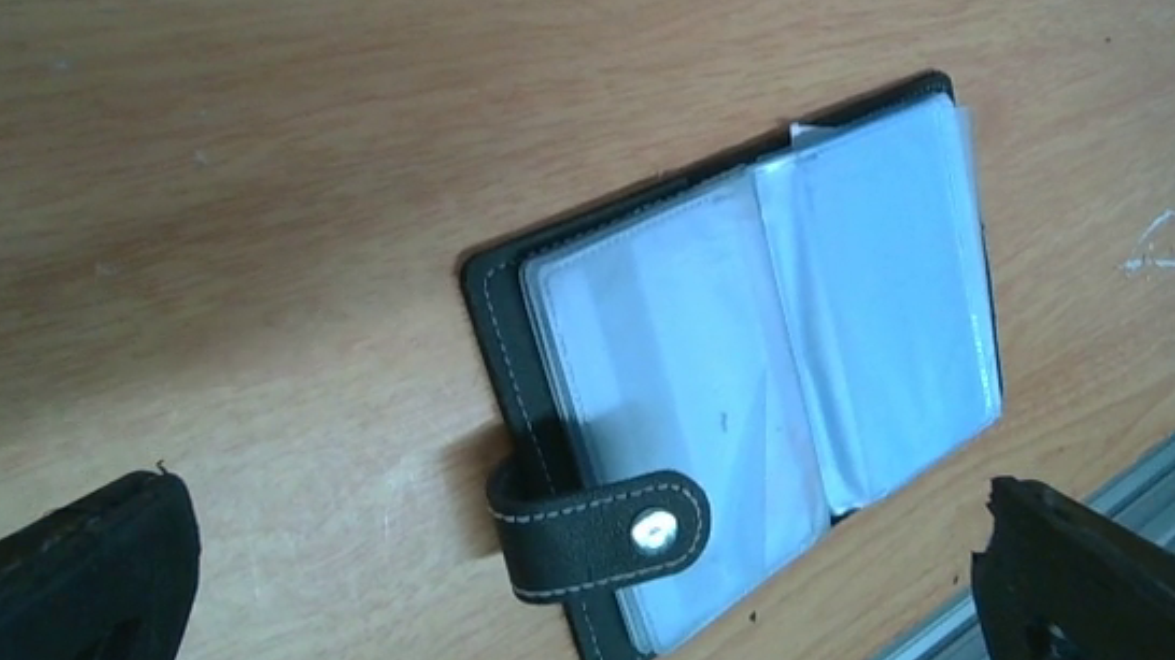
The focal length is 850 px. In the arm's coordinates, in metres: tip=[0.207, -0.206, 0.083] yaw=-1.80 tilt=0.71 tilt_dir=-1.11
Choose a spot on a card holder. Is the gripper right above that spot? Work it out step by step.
Card holder: pixel (706, 392)
Where the gripper would land: (366, 394)
Error right in the image ≈ 0.075 m
Error up in the image ≈ -0.006 m
Image right, in the arm's axes = (cos(yaw), sin(yaw)) = (cos(-1.80), sin(-1.80)) = (-0.227, -0.974)
Image up, in the arm's axes = (-sin(yaw), cos(yaw)) = (0.974, -0.227)
Move = error right × image right + error up × image up = 0.075 × (-0.227, -0.974) + (-0.006) × (0.974, -0.227) = (-0.023, -0.072) m
Goal = tip + move = (0.207, -0.206) + (-0.023, -0.072) = (0.184, -0.278) m
Distance to move = √((-0.023)² + (-0.072)²) = 0.076 m
Lined up (within 0.02 m)? 0.076 ≥ 0.02, so no
